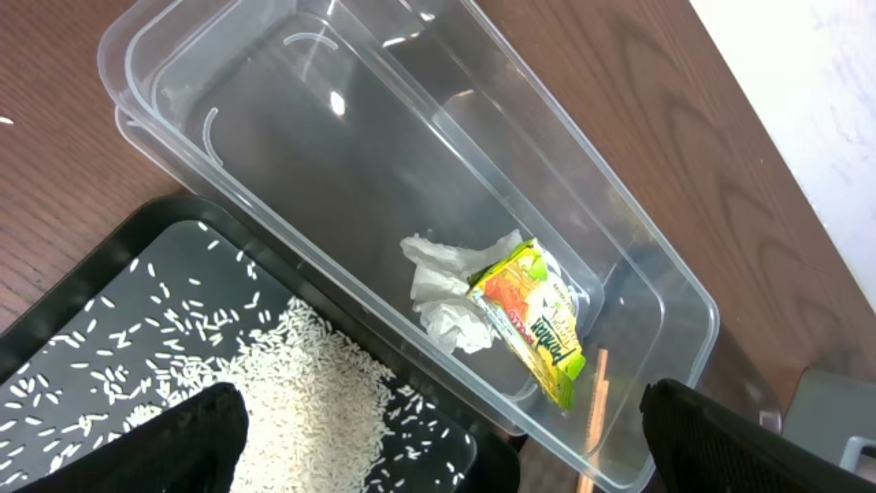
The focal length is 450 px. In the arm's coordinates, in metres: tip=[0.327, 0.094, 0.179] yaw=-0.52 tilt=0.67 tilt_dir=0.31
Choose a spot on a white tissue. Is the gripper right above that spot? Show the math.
White tissue: at (457, 329)
Spot straight below the gripper: (290, 309)
Error right in the image: about 0.089 m
Error up in the image: about -0.011 m
Image right, in the arm's axes = (cos(yaw), sin(yaw)) = (cos(-0.52), sin(-0.52)) = (0.868, -0.497)
Image up, in the arm's axes = (-sin(yaw), cos(yaw)) = (0.497, 0.868)
Move = error right * image right + error up * image up = 0.089 * (0.868, -0.497) + (-0.011) * (0.497, 0.868) = (0.072, -0.054) m
New position = tip + move = (0.327, 0.094) + (0.072, -0.054) = (0.399, 0.040) m
Distance to move = sqrt(0.072^2 + (-0.054)^2) = 0.090 m
Lined up (within 0.02 m)? 0.090 >= 0.02, so no
